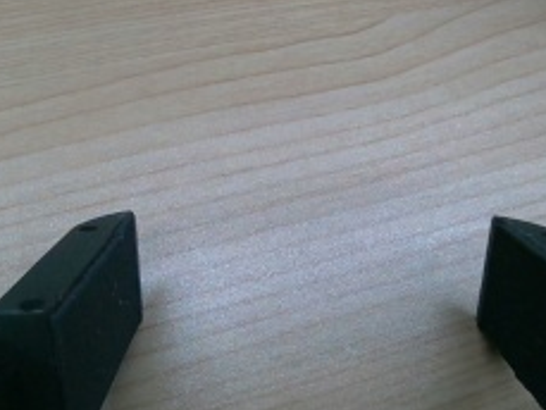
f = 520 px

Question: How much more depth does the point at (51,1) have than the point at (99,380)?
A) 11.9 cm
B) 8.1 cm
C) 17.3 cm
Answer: B

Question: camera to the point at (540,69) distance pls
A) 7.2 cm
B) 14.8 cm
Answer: B

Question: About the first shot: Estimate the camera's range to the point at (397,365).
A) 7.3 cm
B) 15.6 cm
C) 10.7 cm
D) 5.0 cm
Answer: C

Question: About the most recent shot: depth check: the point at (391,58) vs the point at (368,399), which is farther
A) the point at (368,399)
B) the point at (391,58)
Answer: B

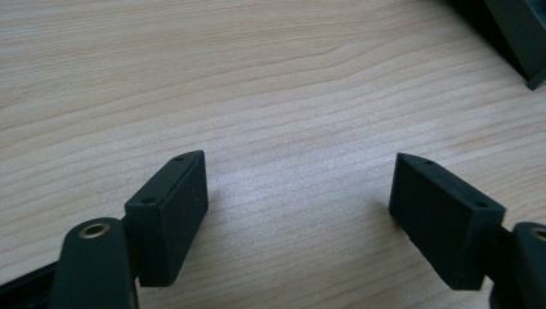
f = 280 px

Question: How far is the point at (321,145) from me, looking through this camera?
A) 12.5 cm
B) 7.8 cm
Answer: A

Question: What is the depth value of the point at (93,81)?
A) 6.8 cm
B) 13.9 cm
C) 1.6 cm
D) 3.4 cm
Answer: B

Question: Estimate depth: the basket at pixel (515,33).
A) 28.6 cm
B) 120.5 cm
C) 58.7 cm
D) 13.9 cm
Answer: D

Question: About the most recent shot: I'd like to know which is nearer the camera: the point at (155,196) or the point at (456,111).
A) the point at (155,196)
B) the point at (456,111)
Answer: A

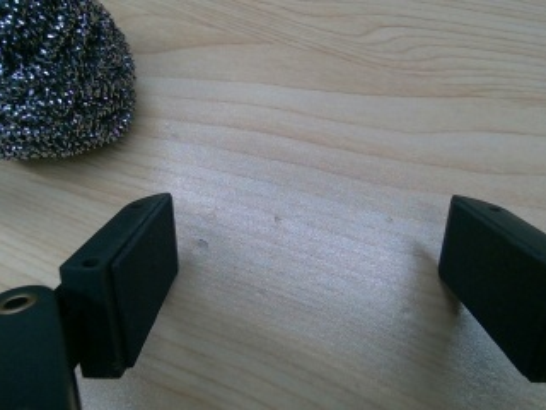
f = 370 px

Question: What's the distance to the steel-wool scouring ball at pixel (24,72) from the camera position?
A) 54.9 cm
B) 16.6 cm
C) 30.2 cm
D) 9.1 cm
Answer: D

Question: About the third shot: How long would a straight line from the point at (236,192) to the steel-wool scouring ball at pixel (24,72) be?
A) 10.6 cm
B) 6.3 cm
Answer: B

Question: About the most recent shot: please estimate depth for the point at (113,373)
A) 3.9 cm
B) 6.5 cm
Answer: B

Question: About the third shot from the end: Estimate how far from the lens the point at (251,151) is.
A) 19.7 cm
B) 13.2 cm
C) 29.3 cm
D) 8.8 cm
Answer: B

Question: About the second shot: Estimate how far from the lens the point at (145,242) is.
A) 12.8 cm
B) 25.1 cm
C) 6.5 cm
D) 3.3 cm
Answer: C

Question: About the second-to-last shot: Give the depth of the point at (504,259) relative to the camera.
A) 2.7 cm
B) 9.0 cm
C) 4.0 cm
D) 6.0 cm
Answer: D

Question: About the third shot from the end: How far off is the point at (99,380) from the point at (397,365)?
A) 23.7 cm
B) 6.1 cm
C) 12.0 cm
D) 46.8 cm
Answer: B

